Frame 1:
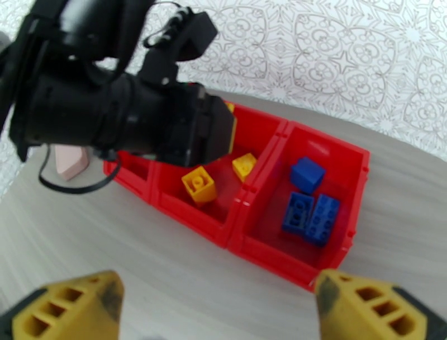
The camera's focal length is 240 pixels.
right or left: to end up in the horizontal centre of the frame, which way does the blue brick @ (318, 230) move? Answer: Left.
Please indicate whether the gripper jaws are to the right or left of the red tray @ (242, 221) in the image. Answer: Left.
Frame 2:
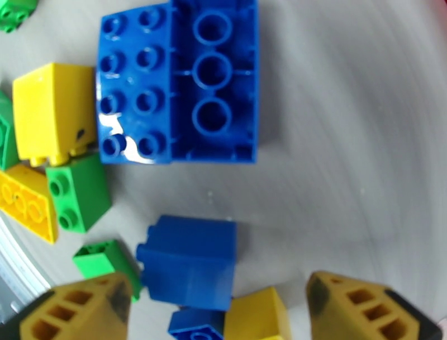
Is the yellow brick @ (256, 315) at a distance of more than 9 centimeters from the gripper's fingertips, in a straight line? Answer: No.
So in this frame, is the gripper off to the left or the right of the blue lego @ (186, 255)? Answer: Right.
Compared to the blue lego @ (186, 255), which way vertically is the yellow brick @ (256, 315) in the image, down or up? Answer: Down.
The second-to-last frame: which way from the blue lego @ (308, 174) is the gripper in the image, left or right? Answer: Left.
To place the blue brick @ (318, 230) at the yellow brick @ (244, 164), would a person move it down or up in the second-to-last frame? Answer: Up.
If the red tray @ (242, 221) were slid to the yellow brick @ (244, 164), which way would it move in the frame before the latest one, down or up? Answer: Up.
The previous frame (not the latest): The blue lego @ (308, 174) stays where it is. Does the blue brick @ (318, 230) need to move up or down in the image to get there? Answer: Up.
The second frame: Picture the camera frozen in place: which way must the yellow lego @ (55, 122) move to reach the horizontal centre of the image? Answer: Right.
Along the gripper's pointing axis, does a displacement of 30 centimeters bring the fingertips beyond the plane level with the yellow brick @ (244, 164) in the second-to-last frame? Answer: Yes.
